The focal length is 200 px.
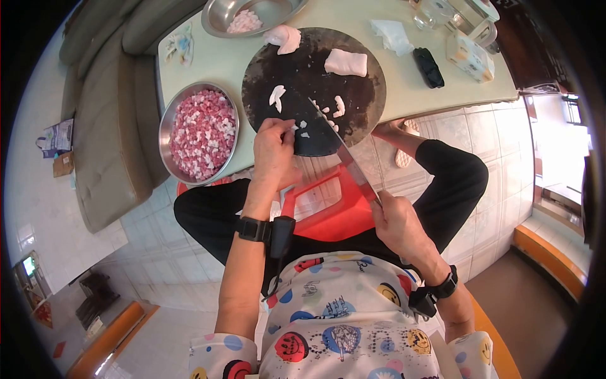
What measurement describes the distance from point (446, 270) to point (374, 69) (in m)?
0.407

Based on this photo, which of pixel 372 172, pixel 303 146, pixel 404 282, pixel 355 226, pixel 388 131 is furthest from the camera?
pixel 372 172

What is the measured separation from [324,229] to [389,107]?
32.6 cm

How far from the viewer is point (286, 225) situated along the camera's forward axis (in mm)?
304

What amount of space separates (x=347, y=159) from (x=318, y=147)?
54.2 cm

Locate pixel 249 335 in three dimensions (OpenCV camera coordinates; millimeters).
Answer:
(-82, 212, 240)

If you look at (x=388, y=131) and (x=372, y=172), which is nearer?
(x=388, y=131)

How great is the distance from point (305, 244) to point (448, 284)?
11.55 inches

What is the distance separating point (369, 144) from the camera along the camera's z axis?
84.7 cm

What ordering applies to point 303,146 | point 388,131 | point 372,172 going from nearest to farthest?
1. point 303,146
2. point 388,131
3. point 372,172

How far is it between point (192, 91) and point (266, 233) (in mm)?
435

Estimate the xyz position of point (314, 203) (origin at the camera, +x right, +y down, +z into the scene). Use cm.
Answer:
(6.4, 1.7, 95.8)

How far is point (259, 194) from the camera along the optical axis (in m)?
0.307

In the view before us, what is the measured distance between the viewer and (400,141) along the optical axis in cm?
54.8

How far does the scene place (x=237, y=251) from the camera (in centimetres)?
29.7

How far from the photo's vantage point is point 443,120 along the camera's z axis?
0.748 metres

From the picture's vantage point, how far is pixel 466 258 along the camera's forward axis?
96.0 cm

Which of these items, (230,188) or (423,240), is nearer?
(423,240)

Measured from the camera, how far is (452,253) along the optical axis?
972mm

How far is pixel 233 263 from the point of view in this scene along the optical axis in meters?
0.291

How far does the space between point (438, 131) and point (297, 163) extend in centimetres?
75.9

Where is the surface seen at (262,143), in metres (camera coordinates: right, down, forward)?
(-0.065, -0.094, 0.310)
